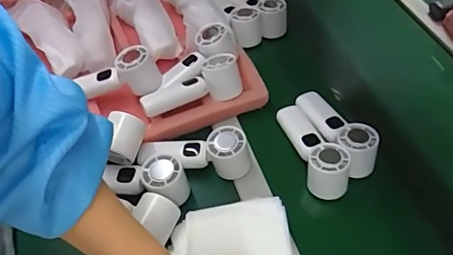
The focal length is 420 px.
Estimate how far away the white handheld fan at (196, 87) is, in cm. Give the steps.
Edge pixels: (139, 98), (240, 76)
Physical size ≈ 15.4 cm
Apparent size = sqrt((240 - 139)^2 + (98 - 76)^2) = 103 px
Distance = focal length * physical size / apparent size = 420 * 15.4 / 103 = 62.8 cm
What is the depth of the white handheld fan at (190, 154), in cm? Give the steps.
Edge pixels: (141, 145), (251, 164)
Physical size ≈ 15.3 cm
Apparent size = sqrt((251 - 141)^2 + (164 - 145)^2) = 112 px
Distance = focal length * physical size / apparent size = 420 * 15.3 / 112 = 57.4 cm
